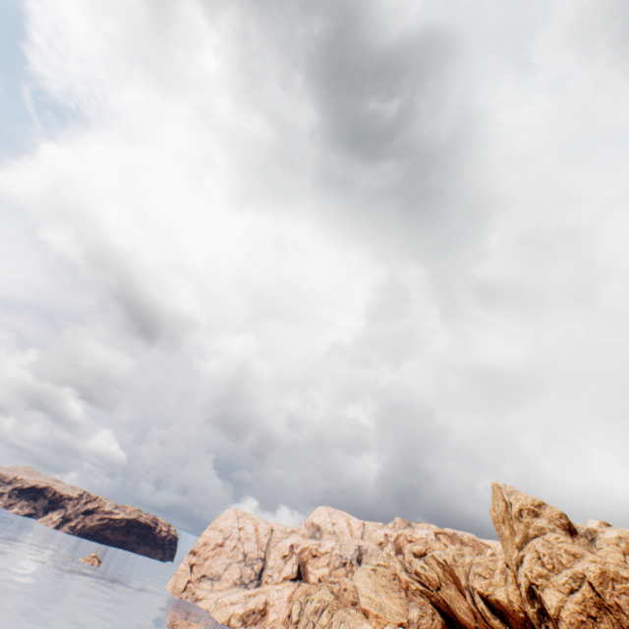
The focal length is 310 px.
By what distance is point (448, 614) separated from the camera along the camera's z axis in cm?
7631

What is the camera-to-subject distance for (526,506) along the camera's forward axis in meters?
58.0

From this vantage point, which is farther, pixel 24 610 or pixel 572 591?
pixel 24 610

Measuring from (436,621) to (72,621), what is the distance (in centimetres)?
7805

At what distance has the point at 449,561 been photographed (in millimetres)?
74375

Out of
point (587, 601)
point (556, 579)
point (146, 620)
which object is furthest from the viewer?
point (146, 620)

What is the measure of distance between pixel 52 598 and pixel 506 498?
95679 mm

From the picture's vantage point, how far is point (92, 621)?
202ft

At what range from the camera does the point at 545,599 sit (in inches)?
1786

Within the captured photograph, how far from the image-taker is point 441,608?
252ft

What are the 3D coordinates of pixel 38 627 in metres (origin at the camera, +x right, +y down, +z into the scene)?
(-46.13, 52.38, 52.62)

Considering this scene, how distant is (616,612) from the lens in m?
41.0

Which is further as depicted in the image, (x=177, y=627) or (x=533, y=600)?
(x=177, y=627)

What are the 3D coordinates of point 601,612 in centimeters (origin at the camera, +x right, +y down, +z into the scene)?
(3813, 3957, 4172)

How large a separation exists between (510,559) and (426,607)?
32016 mm

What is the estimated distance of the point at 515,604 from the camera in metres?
59.1

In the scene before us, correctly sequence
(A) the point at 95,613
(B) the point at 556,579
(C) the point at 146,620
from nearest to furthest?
(B) the point at 556,579 → (A) the point at 95,613 → (C) the point at 146,620

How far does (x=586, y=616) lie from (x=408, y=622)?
175ft

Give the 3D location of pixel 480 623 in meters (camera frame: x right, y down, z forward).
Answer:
(35.35, 65.97, 67.12)

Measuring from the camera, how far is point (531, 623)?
2277 inches

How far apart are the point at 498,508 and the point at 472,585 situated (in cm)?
1870

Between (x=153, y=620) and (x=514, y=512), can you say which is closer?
(x=514, y=512)

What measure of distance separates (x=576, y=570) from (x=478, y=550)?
1417 inches
